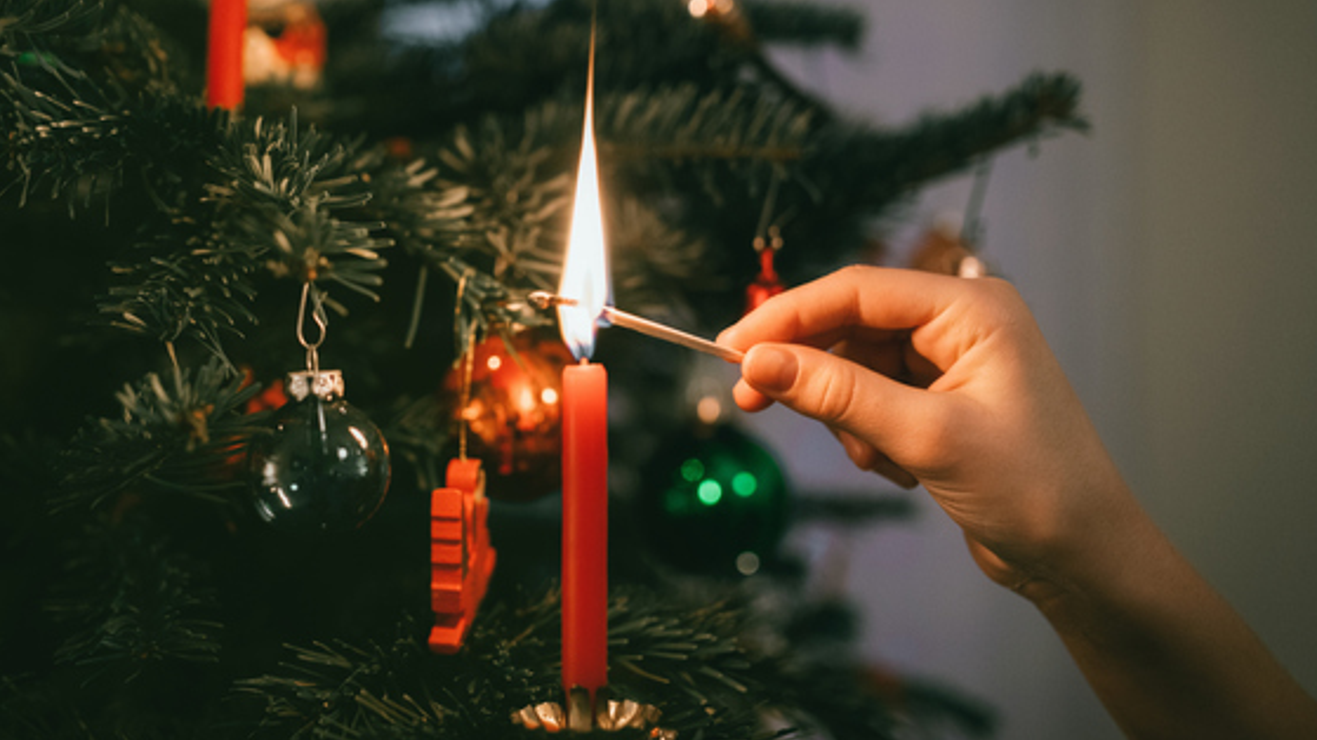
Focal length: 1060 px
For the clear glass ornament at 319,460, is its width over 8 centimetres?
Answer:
No
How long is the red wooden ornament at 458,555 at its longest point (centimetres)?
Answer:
Around 5.2 centimetres long.
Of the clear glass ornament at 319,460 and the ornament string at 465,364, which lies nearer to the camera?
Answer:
The closer one is the clear glass ornament.
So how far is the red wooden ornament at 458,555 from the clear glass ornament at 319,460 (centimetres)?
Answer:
Just about 4.8 centimetres.
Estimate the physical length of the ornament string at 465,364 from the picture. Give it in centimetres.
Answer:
Somewhere around 5.4 centimetres.
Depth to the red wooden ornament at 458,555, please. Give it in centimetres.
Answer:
About 28.2 centimetres from the camera.
